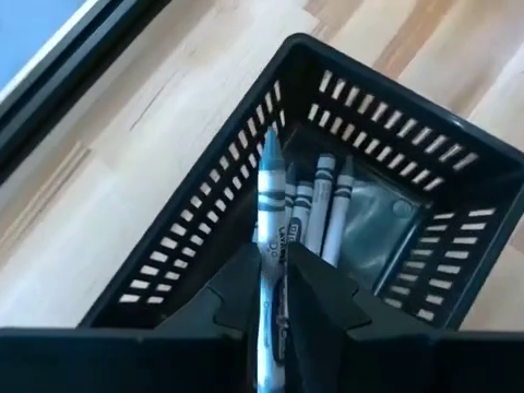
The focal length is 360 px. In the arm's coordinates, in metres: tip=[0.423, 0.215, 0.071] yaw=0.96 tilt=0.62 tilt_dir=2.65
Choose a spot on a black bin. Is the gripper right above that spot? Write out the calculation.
Black bin: at (463, 180)
Spot straight below the gripper: (276, 274)
Offset right in the image ~ 0.084 m
Offset up in the image ~ 0.038 m
Image right, in the arm's axes = (cos(yaw), sin(yaw)) = (cos(0.96), sin(0.96)) = (0.574, 0.819)
Image up, in the arm's axes = (-sin(yaw), cos(yaw)) = (-0.819, 0.574)
Move = offset right * image right + offset up * image up = 0.084 * (0.574, 0.819) + 0.038 * (-0.819, 0.574) = (0.017, 0.091) m
Target = tip + move = (0.423, 0.215) + (0.017, 0.091) = (0.440, 0.306) m
Length of the move = sqrt(0.017**2 + 0.091**2) = 0.093 m
Lined up (within 0.02 m)? 0.093 >= 0.02, so no
